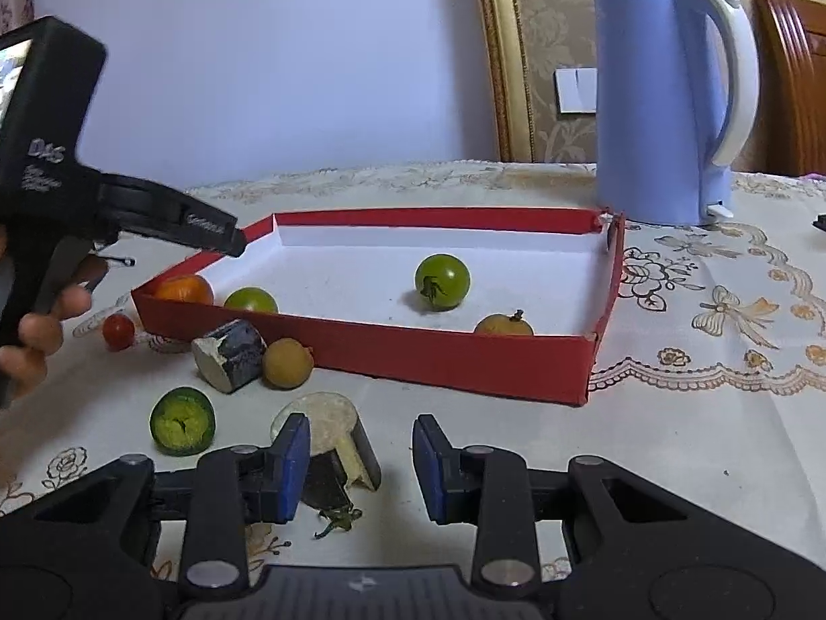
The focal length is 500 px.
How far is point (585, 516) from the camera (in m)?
0.070
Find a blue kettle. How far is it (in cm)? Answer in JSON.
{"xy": [663, 103], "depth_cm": 36.6}
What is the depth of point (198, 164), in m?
1.231
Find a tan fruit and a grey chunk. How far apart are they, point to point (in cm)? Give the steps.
Tan fruit: at (287, 363), depth ≈ 26.1 cm
Grey chunk: at (230, 354), depth ≈ 26.2 cm
Difference across the image ≈ 3.1 cm
Depth difference = 26.2 − 26.1 = 0.1 cm
Distance = √(difference across the image² + depth difference²) = √(3.1² + 0.1²) = 3.1 cm
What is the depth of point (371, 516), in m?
0.177
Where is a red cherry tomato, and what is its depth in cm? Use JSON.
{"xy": [118, 330], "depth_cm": 34.3}
